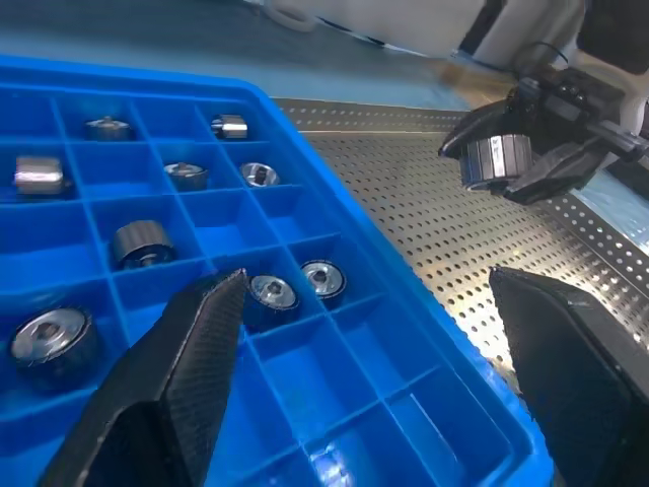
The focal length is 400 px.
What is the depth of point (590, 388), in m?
0.066
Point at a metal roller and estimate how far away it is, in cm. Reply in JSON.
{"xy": [143, 244], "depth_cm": 22.1}
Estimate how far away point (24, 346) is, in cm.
17.0
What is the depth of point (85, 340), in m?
0.177
